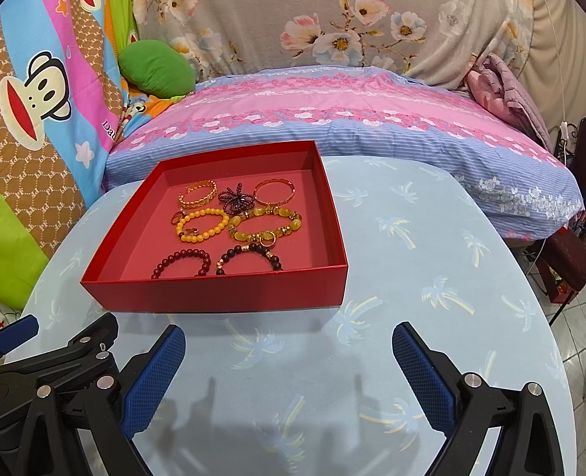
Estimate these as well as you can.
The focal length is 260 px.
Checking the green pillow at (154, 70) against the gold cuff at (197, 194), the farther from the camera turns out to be the green pillow.
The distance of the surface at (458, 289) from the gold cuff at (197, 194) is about 35 centimetres.
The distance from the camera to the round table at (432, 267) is 23 centimetres.
